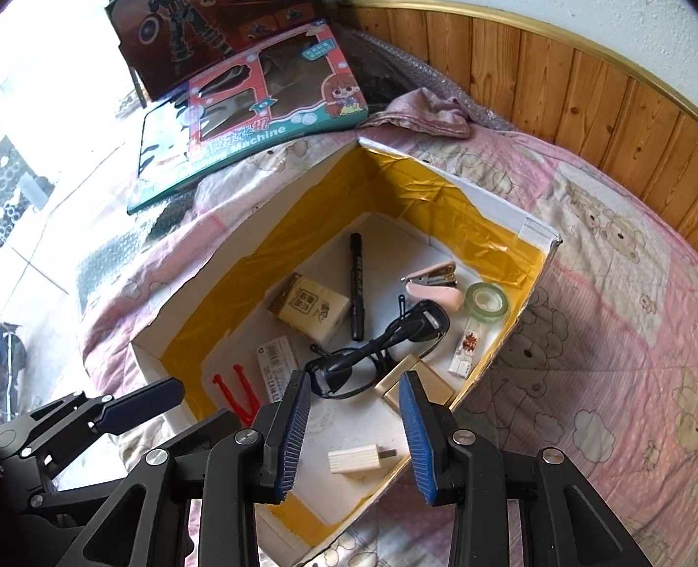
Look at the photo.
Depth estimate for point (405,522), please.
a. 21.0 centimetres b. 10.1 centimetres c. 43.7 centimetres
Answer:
a. 21.0 centimetres
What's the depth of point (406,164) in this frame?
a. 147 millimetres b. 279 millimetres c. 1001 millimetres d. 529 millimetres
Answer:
b. 279 millimetres
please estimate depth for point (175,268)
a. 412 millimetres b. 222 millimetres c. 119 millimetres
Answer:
a. 412 millimetres
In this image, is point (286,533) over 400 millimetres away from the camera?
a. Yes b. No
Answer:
b. No
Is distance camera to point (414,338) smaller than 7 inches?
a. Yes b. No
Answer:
b. No
